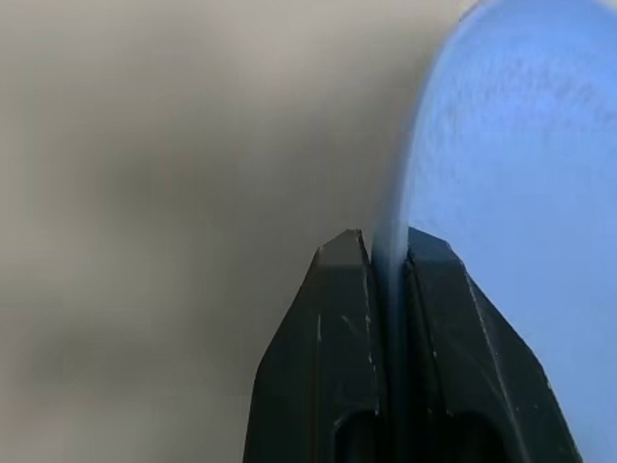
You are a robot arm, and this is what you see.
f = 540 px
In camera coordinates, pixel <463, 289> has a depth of 7.3 centimetres.
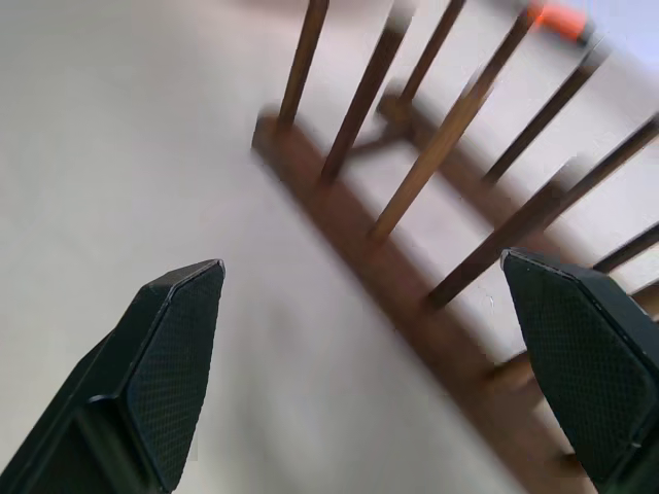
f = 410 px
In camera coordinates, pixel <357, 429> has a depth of 14.4 centimetres.
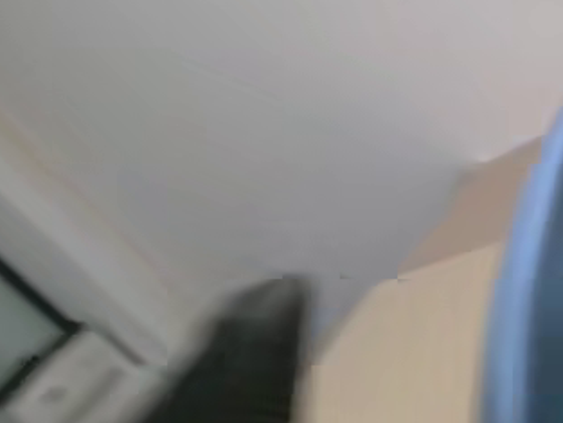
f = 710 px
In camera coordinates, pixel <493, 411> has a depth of 7.5 centimetres.
